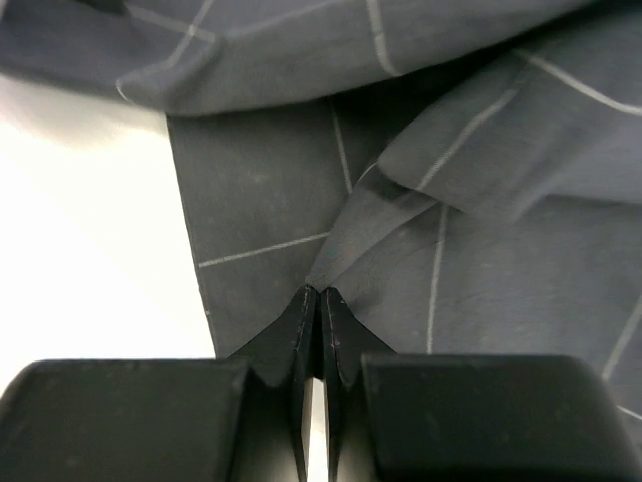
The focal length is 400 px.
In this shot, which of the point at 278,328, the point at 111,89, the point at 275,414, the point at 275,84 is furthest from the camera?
the point at 111,89

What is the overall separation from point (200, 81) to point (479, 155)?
4.39 inches

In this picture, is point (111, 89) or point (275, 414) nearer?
point (275, 414)

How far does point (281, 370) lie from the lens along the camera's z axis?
0.071 meters

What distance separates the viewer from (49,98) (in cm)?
17.0

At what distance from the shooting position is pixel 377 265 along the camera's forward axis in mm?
179

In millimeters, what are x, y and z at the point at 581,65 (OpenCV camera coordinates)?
(73, -48, 108)

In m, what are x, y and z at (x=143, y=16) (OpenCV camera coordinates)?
(-0.074, -0.095, 0.167)

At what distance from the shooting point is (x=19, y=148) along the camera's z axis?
0.169m

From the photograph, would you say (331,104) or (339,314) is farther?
(331,104)

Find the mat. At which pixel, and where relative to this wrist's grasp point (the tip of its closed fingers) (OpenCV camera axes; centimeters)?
[261,191], offset (-2.5, -4.2, 2.8)

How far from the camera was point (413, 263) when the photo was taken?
0.182m

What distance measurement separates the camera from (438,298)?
0.602 ft

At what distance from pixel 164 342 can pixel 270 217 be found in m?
0.075

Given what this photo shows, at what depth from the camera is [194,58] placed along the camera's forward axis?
0.163 metres

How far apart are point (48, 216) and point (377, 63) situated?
15.2 centimetres

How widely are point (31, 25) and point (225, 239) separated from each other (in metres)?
0.119

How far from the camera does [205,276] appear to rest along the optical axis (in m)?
0.176
